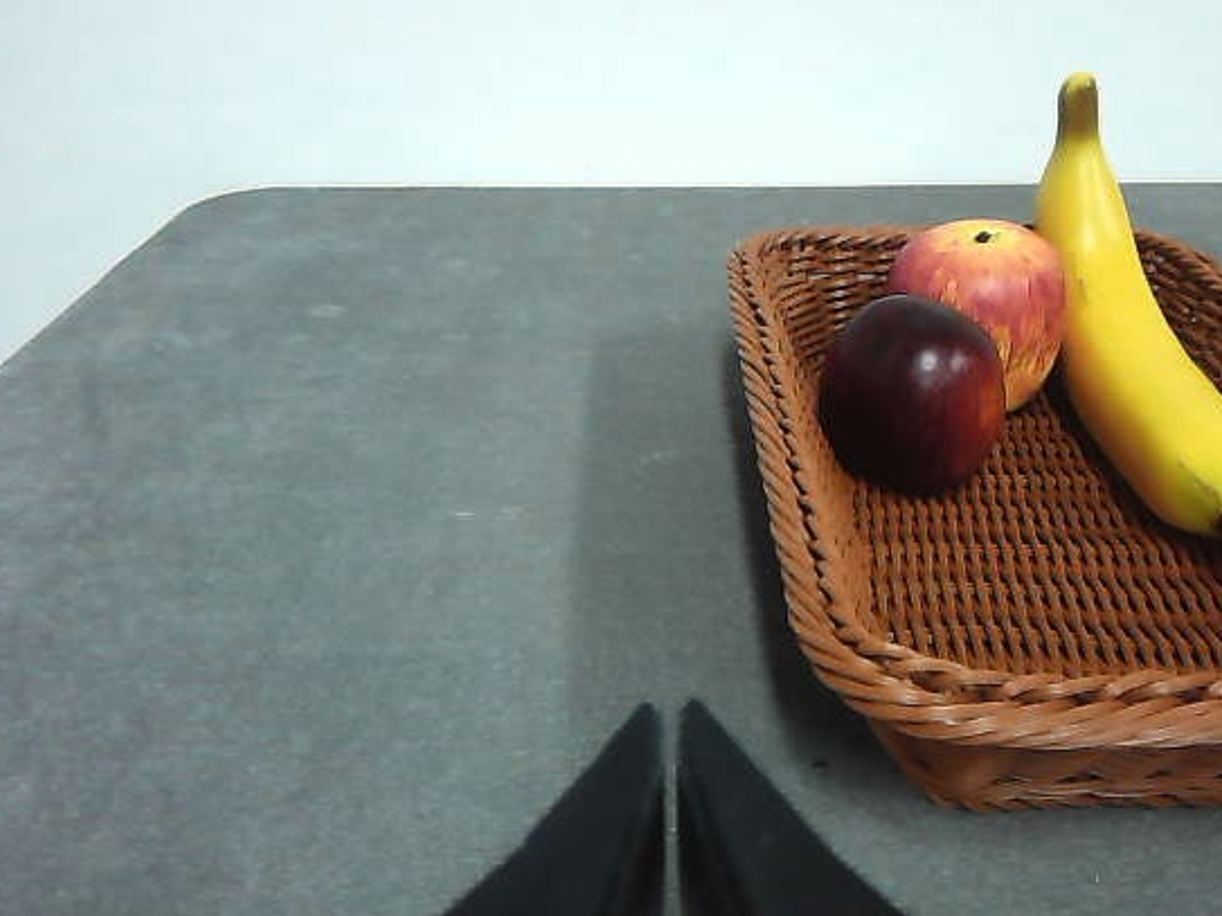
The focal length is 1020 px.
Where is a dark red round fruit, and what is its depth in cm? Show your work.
Pixel: (912, 383)
Edges: (883, 485), (943, 305)
Apparent size = √((943 - 883)² + (485 - 305)²) = 190 px
Physical size ≈ 6.3 cm
Depth = focal length · physical size / apparent size = 1020 · 6.3 / 190 = 33.8 cm
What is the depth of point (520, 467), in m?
0.393
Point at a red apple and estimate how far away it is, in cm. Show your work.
Pixel: (993, 271)
Edges: (931, 227), (1056, 354)
Apparent size = √((1056 - 931)² + (354 - 227)²) = 178 px
Physical size ≈ 6.7 cm
Depth = focal length · physical size / apparent size = 1020 · 6.7 / 178 = 38.4 cm
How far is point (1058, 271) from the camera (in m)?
0.381
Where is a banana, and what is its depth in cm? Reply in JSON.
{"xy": [1173, 435], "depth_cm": 33.0}
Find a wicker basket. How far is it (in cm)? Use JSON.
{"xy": [1038, 644], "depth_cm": 29.7}
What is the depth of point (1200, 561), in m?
0.329
